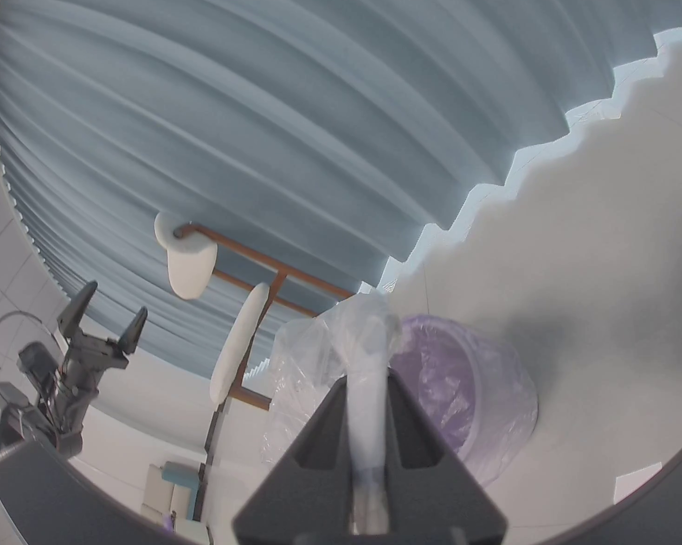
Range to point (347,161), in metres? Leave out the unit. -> 0.619
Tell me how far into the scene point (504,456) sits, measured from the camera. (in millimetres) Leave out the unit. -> 239
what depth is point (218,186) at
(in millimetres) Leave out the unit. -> 716
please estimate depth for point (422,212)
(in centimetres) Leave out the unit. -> 68.2
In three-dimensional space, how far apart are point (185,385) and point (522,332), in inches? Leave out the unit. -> 143.4
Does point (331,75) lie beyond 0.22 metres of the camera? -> yes
